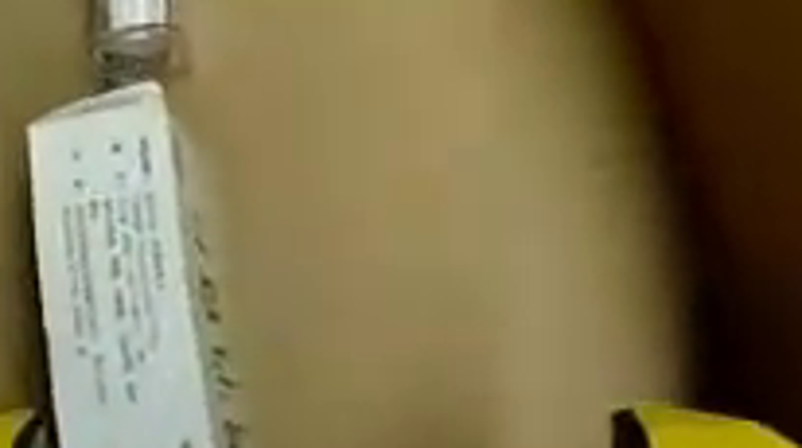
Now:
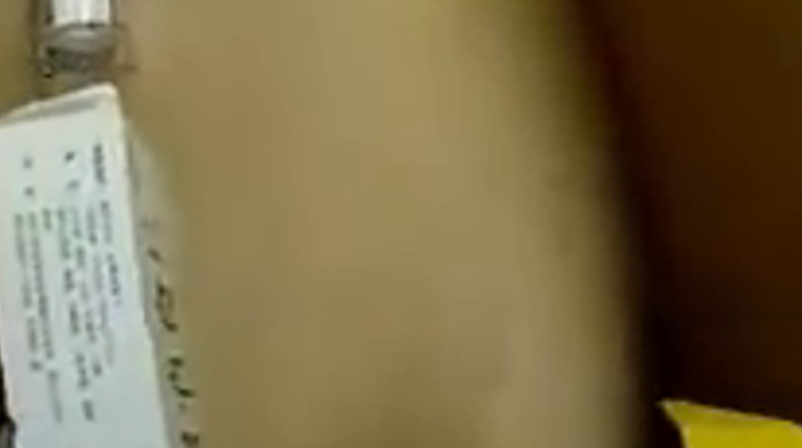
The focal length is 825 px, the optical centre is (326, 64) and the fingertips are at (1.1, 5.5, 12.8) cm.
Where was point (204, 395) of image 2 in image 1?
[246, 385]
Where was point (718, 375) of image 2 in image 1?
[772, 344]
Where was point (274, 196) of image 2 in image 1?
[321, 188]
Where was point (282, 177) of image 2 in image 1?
[329, 169]
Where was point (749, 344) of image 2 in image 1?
[800, 315]
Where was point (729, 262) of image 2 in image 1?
[771, 227]
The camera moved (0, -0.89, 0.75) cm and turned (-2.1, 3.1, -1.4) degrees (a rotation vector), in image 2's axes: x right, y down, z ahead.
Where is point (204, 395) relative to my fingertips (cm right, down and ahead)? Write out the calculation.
In image 1: (246, 385)
Lens distortion: too large to triangulate
Estimated depth ~ 17.7 cm
Right of the camera ~ -2.8 cm
Down from the camera ~ 7.6 cm
From the fingertips = (right, down, depth) - fingertips = (-2.8, 7.6, 17.7) - (1.1, 5.5, 12.8) = (-3.9, 2.1, 4.9) cm
Would closing now pinch that exact spot? no
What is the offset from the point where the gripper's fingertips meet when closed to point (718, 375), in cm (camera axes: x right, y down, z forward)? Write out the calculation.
In image 1: (772, 344)
Lens distortion: large, but it mostly cancels out here
Corrected for the turn = (772, 344) rotated by (2.1, -3.1, 1.4) degrees = (705, 314)
Disparity in y = 314 - 375 = -61 px
Pixels from centre = 314 - 64 = 250 px
Depth = (focal length * move down - pixels from centre * move ahead) / disparity = (825 * (-0.89) - 250 * 0.75) / (-61) = (-734.25 - 187.5) / (-61) = -921.75 / (-61) = 15.1 cm
Right of the camera ~ 8.3 cm
Down from the camera ~ 6.6 cm
From the fingertips = (right, down, depth) - fingertips = (8.3, 6.6, 15.1) - (1.1, 5.5, 12.8) = (7.2, 1.1, 2.3) cm
Would closing now pinch that exact spot? no
